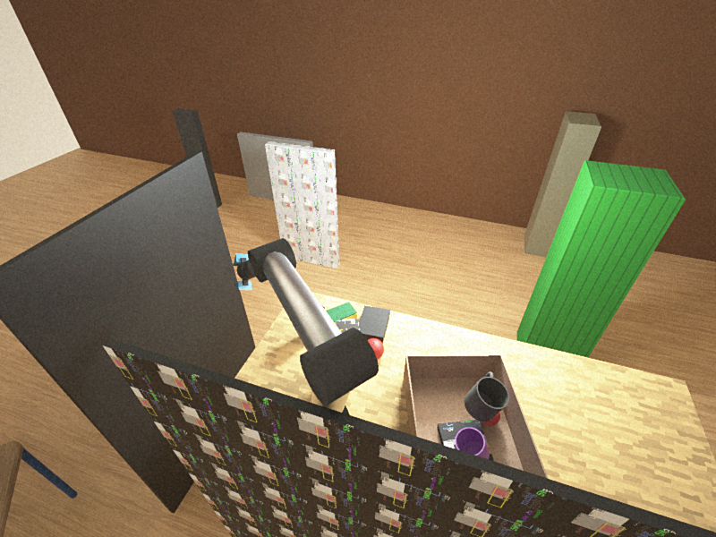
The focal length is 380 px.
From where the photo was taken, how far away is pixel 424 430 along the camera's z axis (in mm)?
1108

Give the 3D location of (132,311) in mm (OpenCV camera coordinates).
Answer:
(-713, 137, 1184)

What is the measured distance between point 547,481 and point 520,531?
16.6cm

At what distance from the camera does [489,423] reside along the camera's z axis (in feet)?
3.567

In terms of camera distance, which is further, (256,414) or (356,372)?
(256,414)

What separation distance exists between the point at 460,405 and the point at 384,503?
1.576ft

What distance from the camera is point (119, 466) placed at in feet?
5.811

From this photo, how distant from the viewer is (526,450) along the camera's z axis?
998 millimetres

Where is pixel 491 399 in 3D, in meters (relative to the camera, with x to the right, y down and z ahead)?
(0.392, 0.385, 1.101)

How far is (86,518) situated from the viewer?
63.24 inches

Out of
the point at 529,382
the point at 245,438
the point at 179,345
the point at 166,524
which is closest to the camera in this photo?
the point at 245,438

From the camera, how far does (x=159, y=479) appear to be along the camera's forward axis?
4.858 ft

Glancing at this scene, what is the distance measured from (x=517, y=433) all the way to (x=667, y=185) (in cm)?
118.5

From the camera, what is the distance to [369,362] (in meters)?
0.645

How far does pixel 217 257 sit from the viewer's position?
154.0 cm

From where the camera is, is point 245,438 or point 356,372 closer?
point 356,372

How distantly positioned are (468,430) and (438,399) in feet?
0.627
